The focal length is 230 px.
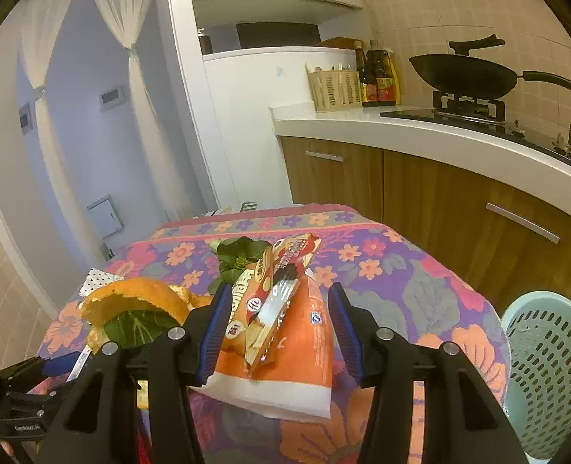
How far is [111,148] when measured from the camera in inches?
58.02

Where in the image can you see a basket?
[549, 366]

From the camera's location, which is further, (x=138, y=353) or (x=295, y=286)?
(x=295, y=286)

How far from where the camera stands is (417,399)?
109 mm

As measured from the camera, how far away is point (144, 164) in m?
1.682

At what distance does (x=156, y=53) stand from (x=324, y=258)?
3.298 feet

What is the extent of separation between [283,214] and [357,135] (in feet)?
0.787

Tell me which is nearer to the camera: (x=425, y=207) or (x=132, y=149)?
(x=425, y=207)

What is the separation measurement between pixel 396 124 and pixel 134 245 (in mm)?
540

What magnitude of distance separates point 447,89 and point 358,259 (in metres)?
0.523

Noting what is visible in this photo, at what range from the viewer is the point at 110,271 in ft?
1.091

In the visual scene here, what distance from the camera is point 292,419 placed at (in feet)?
0.381

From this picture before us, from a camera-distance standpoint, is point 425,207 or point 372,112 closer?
point 425,207

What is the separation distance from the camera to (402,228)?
459 mm

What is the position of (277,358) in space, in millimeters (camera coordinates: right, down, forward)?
(-5, 77, 128)

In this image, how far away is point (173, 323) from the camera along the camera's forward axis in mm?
153

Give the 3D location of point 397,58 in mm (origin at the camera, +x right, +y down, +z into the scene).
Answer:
(475, -730, 700)

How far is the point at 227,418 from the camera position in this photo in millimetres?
127

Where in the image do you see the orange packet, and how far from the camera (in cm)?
(302, 350), 12.9 cm
